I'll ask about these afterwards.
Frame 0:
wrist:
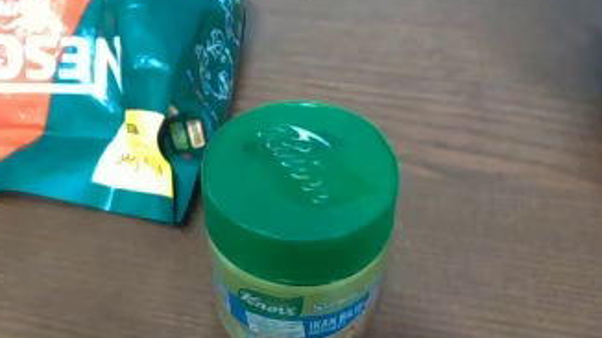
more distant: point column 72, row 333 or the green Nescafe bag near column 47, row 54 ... green Nescafe bag near column 47, row 54
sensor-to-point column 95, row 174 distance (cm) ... 28
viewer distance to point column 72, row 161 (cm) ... 28
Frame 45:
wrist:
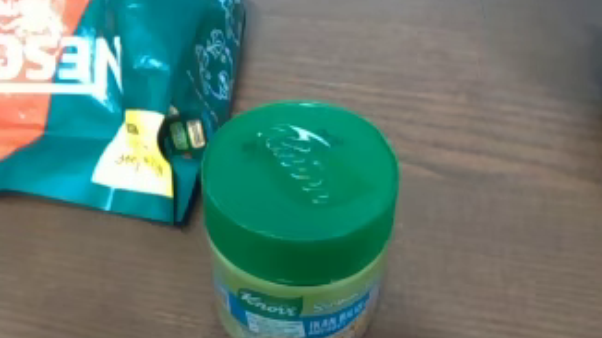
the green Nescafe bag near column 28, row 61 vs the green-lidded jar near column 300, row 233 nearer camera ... green-lidded jar
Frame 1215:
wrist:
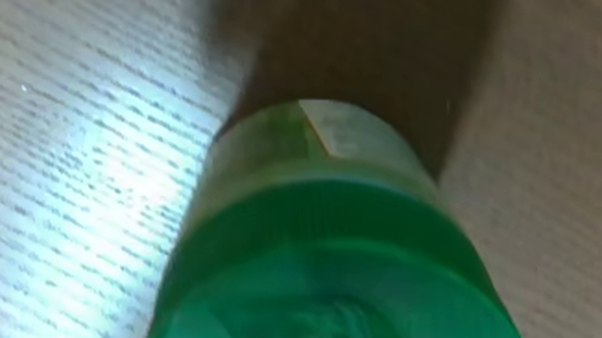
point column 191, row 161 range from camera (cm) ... 17
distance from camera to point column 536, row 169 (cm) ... 18
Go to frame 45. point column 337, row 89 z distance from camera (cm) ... 36
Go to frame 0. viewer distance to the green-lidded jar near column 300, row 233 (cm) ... 18
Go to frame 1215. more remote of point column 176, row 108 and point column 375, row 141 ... point column 176, row 108
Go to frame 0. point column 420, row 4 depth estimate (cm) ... 44
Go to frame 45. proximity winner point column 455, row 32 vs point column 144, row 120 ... point column 144, row 120
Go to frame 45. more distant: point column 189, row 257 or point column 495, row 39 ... point column 495, row 39
